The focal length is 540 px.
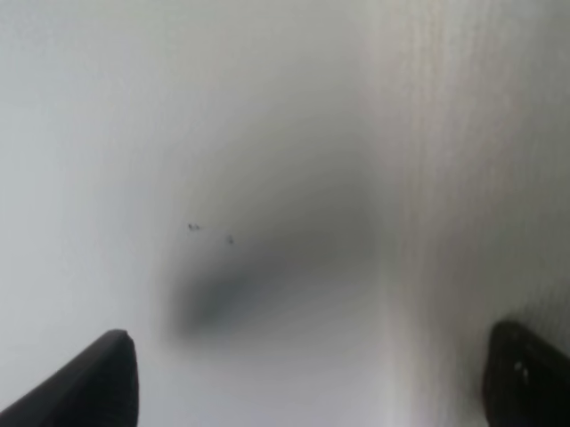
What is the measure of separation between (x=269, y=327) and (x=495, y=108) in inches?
2.75

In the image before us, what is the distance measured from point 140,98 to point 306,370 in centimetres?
7.5

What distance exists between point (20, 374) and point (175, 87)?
0.08m

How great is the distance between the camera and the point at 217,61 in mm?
111

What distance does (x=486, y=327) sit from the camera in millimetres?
122

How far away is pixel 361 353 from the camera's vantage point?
131 mm

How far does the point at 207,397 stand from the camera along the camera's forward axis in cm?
13.7

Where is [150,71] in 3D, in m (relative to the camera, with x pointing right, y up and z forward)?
(-0.028, 0.029, 0.113)

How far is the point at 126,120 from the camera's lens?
116mm

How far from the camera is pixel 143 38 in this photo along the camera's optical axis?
11.1cm

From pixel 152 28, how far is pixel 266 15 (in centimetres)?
2.3

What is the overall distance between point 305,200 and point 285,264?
16 millimetres

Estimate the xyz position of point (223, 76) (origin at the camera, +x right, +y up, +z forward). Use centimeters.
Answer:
(-1.2, 2.8, 11.2)

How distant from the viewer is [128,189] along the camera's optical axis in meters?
0.12

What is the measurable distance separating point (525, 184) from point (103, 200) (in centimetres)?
9.1

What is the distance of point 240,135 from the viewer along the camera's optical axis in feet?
0.38

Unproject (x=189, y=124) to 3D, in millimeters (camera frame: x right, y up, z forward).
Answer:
(-20, 18, 115)

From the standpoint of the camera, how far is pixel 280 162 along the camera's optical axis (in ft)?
0.38
